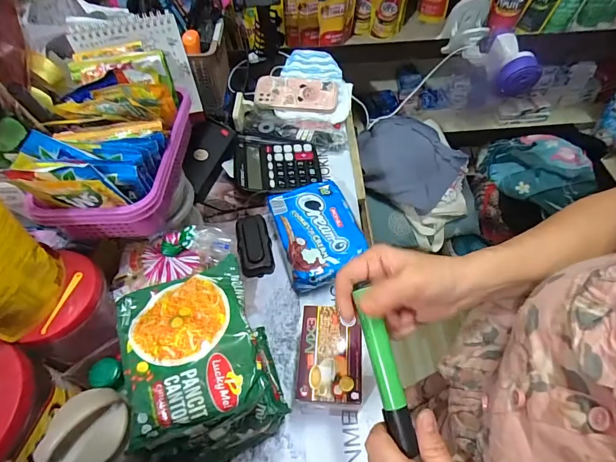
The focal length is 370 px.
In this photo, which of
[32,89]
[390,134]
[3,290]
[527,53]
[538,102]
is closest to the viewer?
[3,290]

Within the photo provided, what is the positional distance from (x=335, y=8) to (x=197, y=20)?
31.2 centimetres

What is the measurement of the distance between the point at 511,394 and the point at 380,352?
0.096 meters

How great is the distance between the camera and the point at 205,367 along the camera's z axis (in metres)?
0.327

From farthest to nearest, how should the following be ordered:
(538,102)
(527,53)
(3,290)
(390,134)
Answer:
(538,102) → (390,134) → (527,53) → (3,290)

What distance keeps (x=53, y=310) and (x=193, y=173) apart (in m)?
0.332

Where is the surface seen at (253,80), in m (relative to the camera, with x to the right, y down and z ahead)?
(-0.121, -0.337, 0.838)

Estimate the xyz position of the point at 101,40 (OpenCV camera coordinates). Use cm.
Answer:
(-25.4, -23.6, 47.2)

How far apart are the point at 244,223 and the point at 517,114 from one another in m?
0.986

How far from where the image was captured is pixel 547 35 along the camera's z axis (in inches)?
34.65

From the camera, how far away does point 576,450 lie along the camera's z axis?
0.651 feet

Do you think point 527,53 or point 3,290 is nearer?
point 3,290

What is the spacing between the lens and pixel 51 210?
373 mm

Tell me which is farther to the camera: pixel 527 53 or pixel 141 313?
pixel 527 53

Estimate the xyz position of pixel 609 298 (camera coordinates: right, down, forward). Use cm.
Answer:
(18.2, 4.1, 21.4)

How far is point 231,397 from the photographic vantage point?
31.8cm

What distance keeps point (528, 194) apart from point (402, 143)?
0.338 meters

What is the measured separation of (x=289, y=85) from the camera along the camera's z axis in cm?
77.4

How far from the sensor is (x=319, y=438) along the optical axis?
45.4cm

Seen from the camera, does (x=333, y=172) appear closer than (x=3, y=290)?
No

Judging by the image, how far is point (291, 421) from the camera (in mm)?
464

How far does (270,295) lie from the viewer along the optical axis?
1.852 ft

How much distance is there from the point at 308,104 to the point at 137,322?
0.550 m
